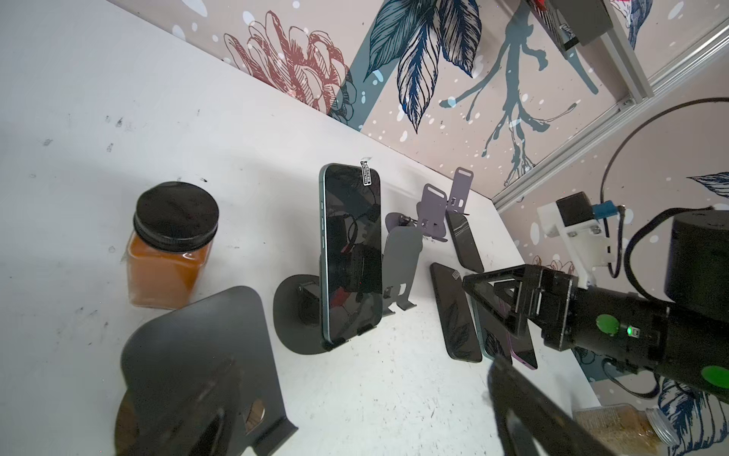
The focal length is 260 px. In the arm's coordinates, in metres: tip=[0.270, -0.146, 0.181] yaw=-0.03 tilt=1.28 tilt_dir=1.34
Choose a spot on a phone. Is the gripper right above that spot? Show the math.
Phone: at (350, 277)
Going straight down, the gripper lands at: (261, 418)
Error right in the image ≈ 0.047 m
Error up in the image ≈ 0.097 m
Image right, in the arm's axes = (cos(yaw), sin(yaw)) = (cos(-0.03), sin(-0.03)) = (1.000, -0.030)
Image up, in the arm's axes = (-sin(yaw), cos(yaw)) = (0.030, 1.000)
Move = error right · image right + error up · image up = 0.047 · (1.000, -0.030) + 0.097 · (0.030, 1.000) = (0.050, 0.096) m
Goal = tip + move = (0.270, -0.146) + (0.050, 0.096) = (0.320, -0.050) m
Length of the move = √(0.050² + 0.096²) = 0.108 m
Lined up (within 0.02 m)? 0.108 ≥ 0.02, so no
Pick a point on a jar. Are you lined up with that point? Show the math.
Jar: at (175, 216)
Going straight down, the gripper lands at: (261, 418)
Error right in the image ≈ -0.088 m
Error up in the image ≈ 0.081 m
Image right, in the arm's axes = (cos(yaw), sin(yaw)) = (cos(-0.03), sin(-0.03)) = (1.000, -0.030)
Image up, in the arm's axes = (-sin(yaw), cos(yaw)) = (0.030, 1.000)
Move = error right · image right + error up · image up = -0.088 · (1.000, -0.030) + 0.081 · (0.030, 1.000) = (-0.086, 0.084) m
Goal = tip + move = (0.270, -0.146) + (-0.086, 0.084) = (0.184, -0.062) m
Length of the move = √((-0.086)² + 0.084²) = 0.120 m
Lined up (within 0.02 m)? 0.120 ≥ 0.02, so no
